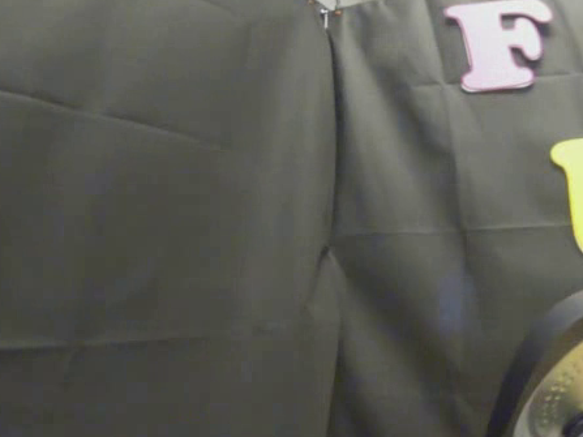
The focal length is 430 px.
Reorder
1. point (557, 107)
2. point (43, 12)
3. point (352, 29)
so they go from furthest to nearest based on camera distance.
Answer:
point (352, 29) → point (557, 107) → point (43, 12)

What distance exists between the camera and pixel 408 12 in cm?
109.9

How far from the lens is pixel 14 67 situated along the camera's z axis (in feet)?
1.637

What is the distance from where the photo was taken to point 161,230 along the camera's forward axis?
68.2 cm

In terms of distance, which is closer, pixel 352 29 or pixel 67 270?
pixel 67 270

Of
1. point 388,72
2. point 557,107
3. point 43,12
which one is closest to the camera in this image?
point 43,12

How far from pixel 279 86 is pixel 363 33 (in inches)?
16.16

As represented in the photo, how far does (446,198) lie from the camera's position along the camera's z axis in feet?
2.997

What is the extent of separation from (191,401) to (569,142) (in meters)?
0.984

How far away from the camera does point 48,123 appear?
1.792 feet

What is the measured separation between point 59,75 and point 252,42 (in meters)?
0.533

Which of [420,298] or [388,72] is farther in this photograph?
[388,72]

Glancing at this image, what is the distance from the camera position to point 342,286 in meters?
1.006

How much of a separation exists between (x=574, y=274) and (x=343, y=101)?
0.789m

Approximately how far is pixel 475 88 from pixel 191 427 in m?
1.066

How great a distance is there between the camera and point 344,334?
96.0 cm

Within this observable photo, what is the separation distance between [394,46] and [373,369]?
1.001m

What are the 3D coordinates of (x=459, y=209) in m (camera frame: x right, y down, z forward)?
(0.381, -0.028, 0.892)

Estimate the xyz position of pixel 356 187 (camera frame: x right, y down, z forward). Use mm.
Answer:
(164, -91, 1037)

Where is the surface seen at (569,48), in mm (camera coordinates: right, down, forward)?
(705, -514, 813)

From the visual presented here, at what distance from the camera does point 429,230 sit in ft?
3.005

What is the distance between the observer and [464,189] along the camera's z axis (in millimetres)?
894

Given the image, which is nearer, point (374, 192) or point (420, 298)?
point (420, 298)
